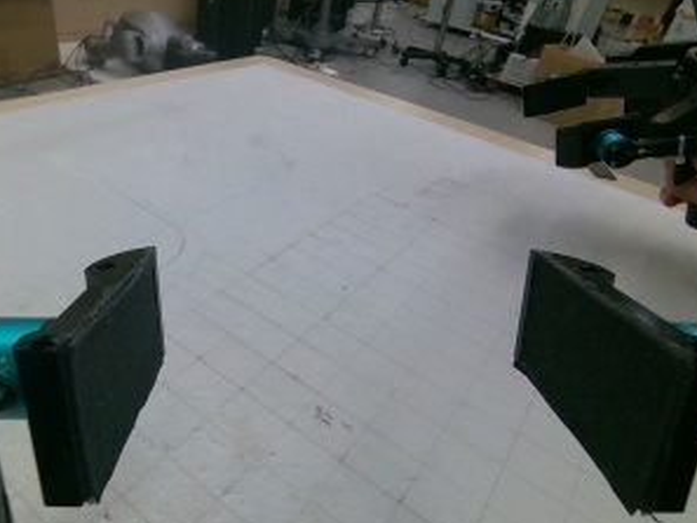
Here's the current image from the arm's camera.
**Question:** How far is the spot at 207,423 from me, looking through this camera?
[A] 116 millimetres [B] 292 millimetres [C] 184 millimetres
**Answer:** [C]

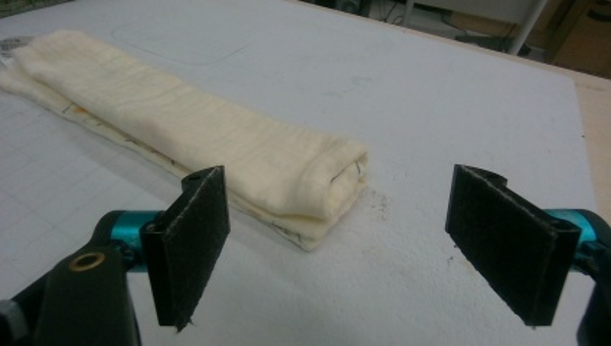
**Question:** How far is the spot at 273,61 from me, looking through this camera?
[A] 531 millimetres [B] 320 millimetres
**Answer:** [B]

